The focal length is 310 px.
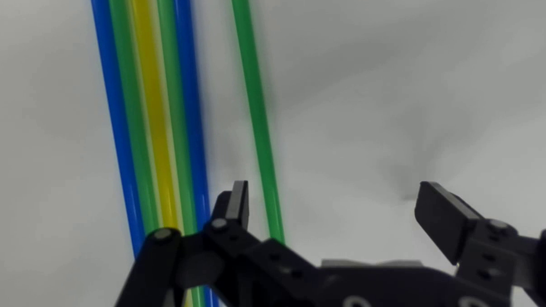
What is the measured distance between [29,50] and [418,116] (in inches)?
8.15

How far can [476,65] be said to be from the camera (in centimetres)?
14.7

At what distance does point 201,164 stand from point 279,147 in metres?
0.04

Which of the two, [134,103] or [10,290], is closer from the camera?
[134,103]

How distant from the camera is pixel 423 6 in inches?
5.65

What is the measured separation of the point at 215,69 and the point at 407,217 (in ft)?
0.42

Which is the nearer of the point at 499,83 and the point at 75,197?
the point at 499,83

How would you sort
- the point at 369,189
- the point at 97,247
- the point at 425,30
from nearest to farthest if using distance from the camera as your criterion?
the point at 425,30 → the point at 369,189 → the point at 97,247

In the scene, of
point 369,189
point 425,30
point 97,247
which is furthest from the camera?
point 97,247

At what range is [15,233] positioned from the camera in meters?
0.19

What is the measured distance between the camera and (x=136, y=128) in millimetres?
169

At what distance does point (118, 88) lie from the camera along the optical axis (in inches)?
6.40

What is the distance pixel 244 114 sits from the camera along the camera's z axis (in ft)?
0.54

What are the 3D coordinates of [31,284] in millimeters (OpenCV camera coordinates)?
(-159, 86, 202)

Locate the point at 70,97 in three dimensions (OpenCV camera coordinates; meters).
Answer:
(-0.111, -0.031, 0.169)

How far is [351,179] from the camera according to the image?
0.17 meters

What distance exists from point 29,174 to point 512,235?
9.45 inches

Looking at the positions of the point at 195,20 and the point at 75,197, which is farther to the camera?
the point at 75,197

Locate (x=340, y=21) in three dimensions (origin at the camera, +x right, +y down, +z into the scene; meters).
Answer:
(0.032, -0.063, 0.148)

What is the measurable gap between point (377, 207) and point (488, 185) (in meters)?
0.06

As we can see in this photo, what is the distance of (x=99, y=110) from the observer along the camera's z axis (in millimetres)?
169

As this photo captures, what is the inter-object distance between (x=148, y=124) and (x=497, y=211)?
0.19 m

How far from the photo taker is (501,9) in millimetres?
141
